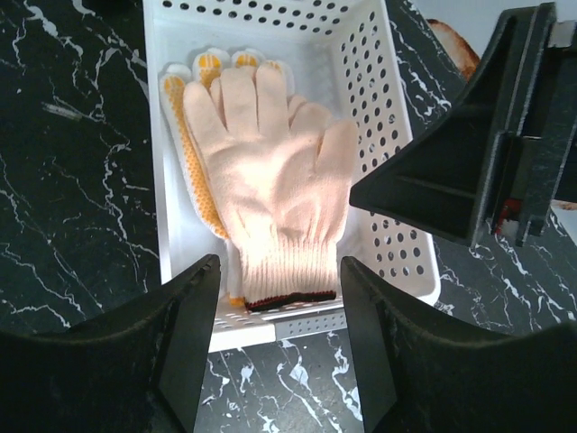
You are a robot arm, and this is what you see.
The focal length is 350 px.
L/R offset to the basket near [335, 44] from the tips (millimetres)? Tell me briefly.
About 57 mm to the right, I think.
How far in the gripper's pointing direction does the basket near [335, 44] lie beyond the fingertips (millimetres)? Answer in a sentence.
The basket near [335, 44] is 309 mm ahead.
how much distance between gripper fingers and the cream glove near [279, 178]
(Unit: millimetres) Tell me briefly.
Looks like 160 mm.
